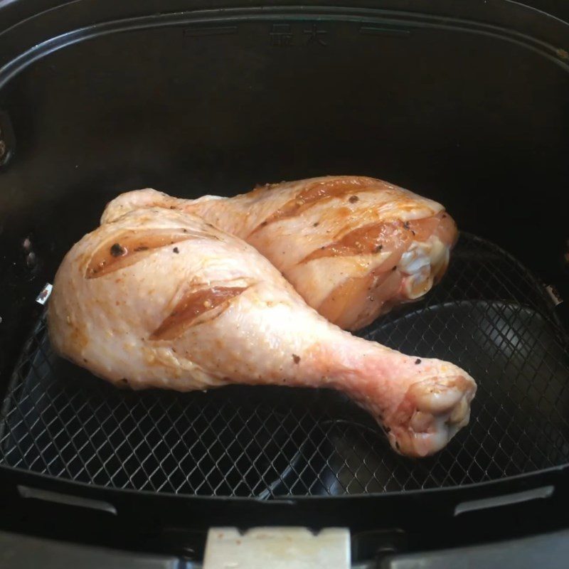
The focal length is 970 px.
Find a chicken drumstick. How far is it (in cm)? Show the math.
Position in the image: (232, 328)
Edge pixels: (62, 268), (467, 410)
Span in the image = sqrt((467 - 62)^2 + (410 - 268)^2) = 429 px
Real span: about 14.2 cm
Distance = focal length * real span / span in the image = 970 * 14.2 / 429 = 32.1 cm
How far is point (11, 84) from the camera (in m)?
0.35
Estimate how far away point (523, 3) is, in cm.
34.7
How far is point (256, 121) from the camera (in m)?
0.39
